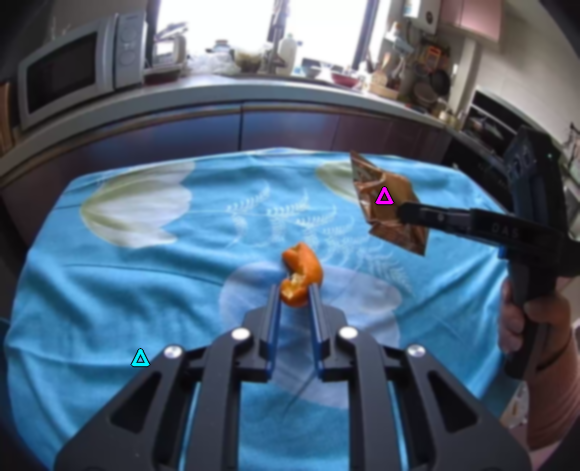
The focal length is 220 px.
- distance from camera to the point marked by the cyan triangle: 10 cm
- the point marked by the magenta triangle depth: 19 cm
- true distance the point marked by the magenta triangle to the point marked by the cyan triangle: 23 cm
